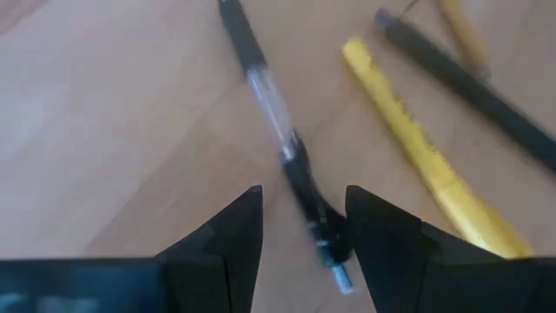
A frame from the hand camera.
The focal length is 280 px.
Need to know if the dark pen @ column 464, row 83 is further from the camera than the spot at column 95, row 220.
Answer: Yes.
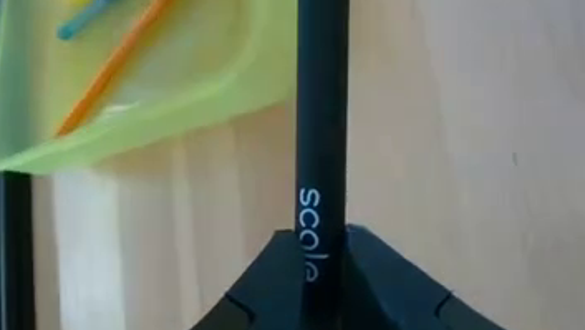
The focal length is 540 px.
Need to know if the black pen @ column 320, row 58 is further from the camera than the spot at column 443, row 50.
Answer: No.
